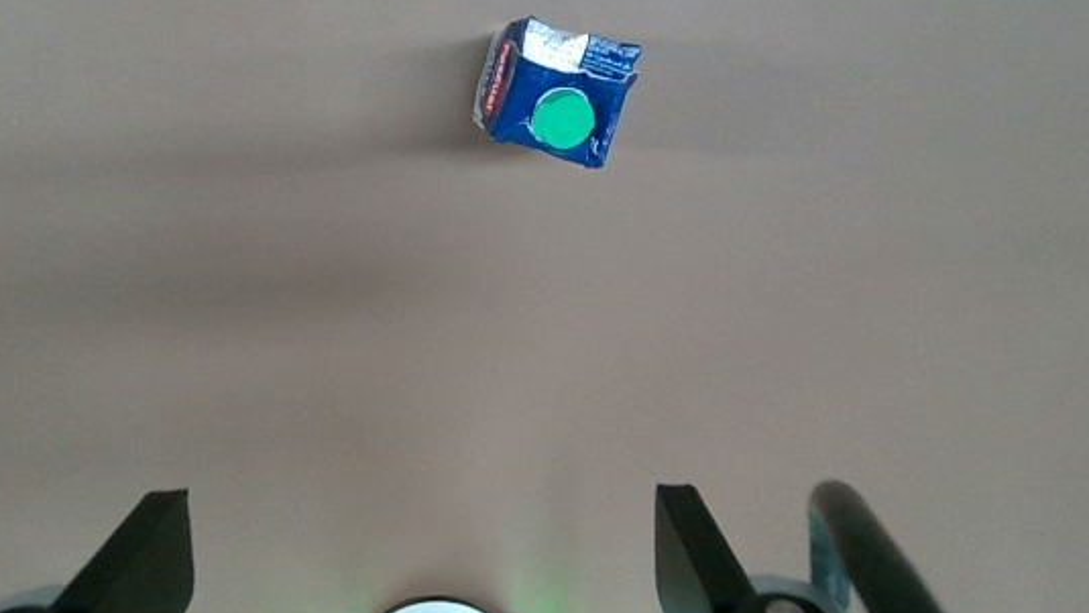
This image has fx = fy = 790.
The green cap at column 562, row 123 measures 3.4 centimetres across.
